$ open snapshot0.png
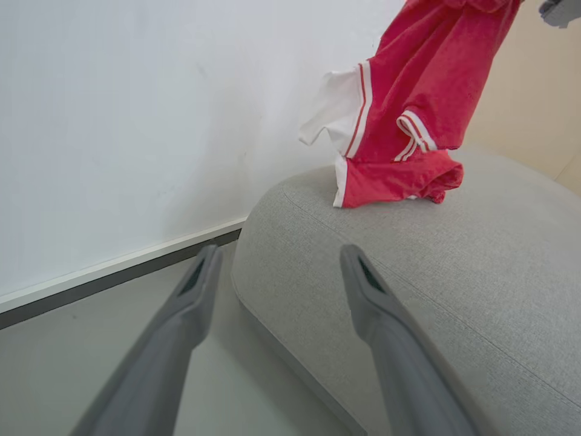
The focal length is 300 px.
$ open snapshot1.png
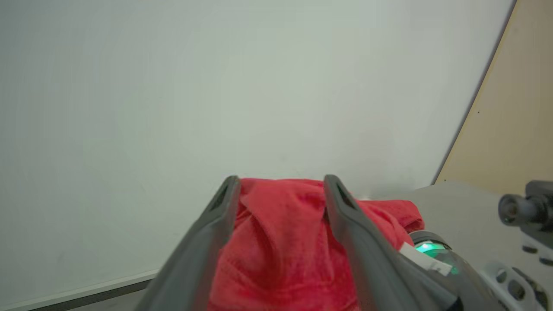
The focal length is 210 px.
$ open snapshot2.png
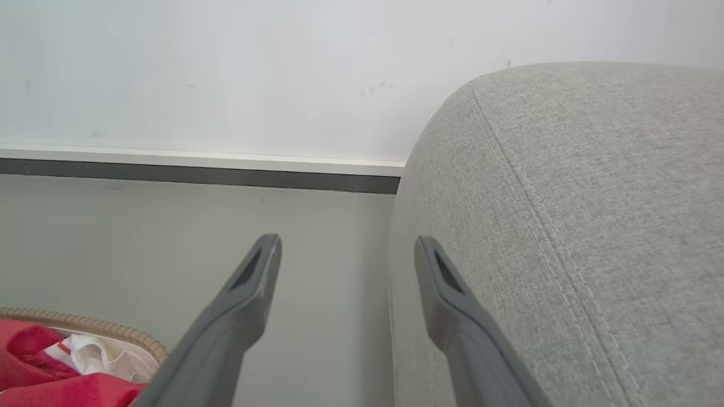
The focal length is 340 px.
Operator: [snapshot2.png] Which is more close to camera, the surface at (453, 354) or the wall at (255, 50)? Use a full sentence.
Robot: Measured from the camera, the closer of the surface at (453, 354) and the wall at (255, 50) is the surface at (453, 354).
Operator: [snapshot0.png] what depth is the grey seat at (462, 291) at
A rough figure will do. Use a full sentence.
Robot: The distance from the camera to the grey seat at (462, 291) is 356 mm.
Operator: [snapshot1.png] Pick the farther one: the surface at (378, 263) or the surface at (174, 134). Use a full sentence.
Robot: Of the surface at (378, 263) and the surface at (174, 134), the one sitting further away is the surface at (174, 134).
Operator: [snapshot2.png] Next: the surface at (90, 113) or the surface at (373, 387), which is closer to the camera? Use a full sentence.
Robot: For the surface at (90, 113) versus the surface at (373, 387), closer to the camera is the surface at (373, 387).
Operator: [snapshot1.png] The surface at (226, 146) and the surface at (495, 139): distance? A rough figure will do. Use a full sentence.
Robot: Measured point to point, the surface at (226, 146) and the surface at (495, 139) are 1635 mm apart.
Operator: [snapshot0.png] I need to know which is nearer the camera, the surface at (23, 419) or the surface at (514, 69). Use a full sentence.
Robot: Weighing the surface at (23, 419) against the surface at (514, 69) for camera distance, the nearer is the surface at (23, 419).
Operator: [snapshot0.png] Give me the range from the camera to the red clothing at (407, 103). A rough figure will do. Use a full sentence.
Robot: The z-distance from the camera to the red clothing at (407, 103) is 369 mm.
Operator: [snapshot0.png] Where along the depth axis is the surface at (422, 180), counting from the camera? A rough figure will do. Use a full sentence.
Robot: The surface at (422, 180) has a depth from the camera of 428 mm.
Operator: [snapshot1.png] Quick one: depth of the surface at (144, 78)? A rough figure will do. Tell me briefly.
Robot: The surface at (144, 78) sits 466 mm from the camera.
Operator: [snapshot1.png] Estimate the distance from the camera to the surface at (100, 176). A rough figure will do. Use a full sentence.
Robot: The distance from the camera to the surface at (100, 176) is 493 mm.
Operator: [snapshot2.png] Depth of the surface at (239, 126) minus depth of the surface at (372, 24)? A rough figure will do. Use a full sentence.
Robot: The depth of the surface at (239, 126) exceeds that of the surface at (372, 24) by 103 mm.
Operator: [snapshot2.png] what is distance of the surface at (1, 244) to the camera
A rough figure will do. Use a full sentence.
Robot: From where the picture was taken, the surface at (1, 244) is about 499 mm away.
